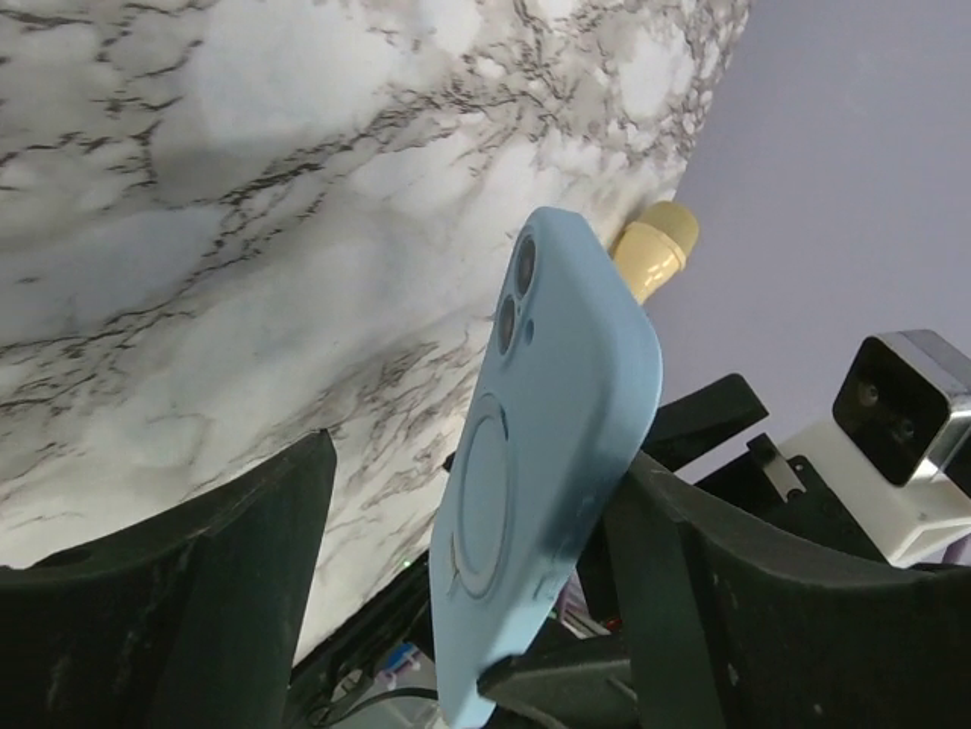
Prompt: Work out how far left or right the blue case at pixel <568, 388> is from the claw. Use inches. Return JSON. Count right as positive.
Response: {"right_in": 0.9}

